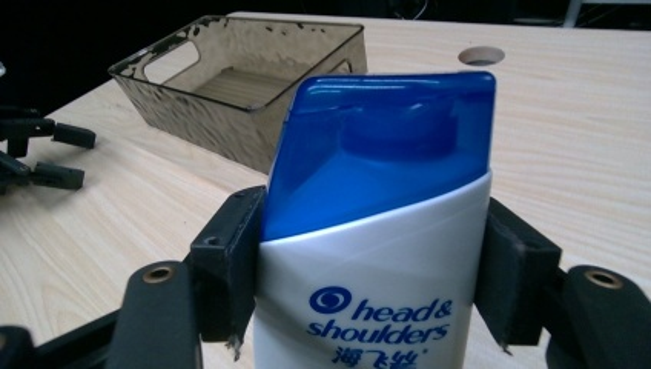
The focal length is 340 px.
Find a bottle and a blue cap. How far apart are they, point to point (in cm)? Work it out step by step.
Bottle: at (376, 205), depth: about 7.3 cm
Blue cap: at (386, 142), depth: about 7.4 cm
Offset across the image: about 1.4 cm
Depth offset = 7.4 - 7.3 = 0.1 cm
Distance = sqrt(offset across the image^2 + depth offset^2) = sqrt(1.4^2 + 0.1^2) = 1.4 cm
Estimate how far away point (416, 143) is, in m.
0.07
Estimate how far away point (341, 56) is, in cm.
30.2
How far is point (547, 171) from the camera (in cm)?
25.2
